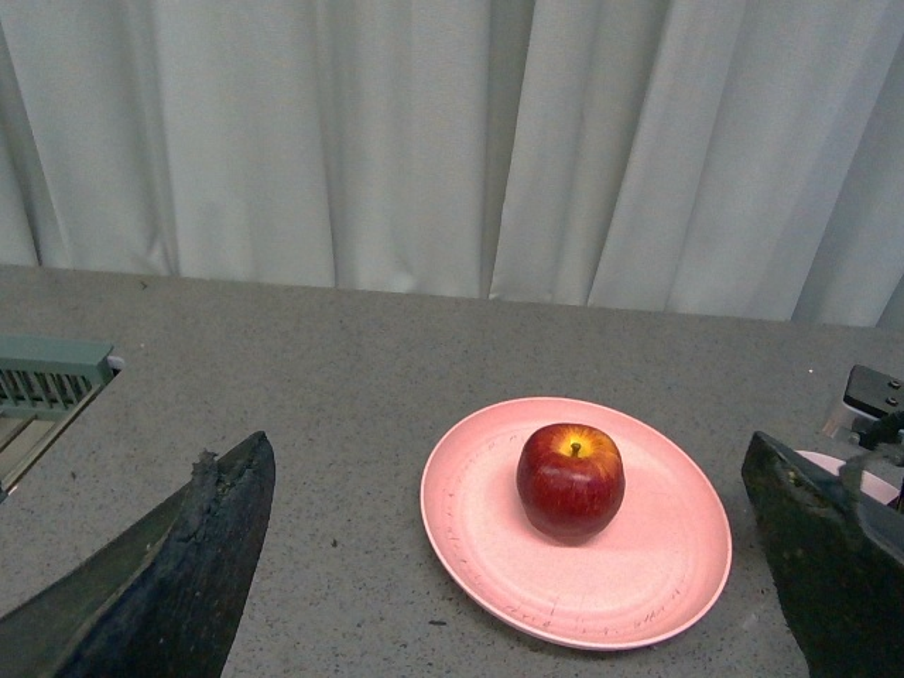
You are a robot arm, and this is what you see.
which one closer to gripper, the apple or the salmon-pink plate seen at (626, 589)?
[A] the salmon-pink plate [B] the apple
Answer: [B] the apple
